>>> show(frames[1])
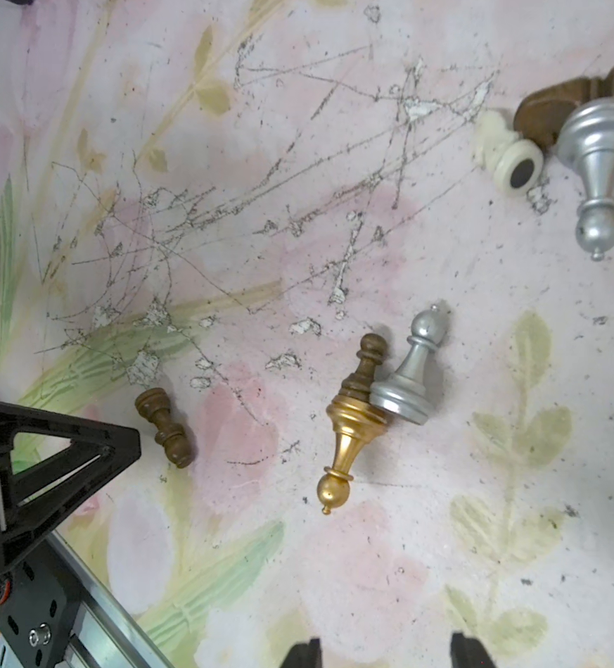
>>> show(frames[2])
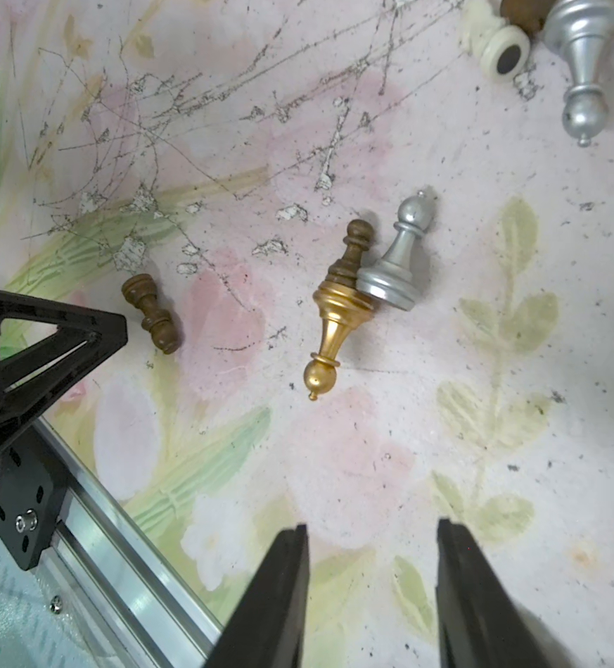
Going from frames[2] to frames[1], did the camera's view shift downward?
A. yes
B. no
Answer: B.
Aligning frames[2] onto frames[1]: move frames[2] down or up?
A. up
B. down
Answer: B.
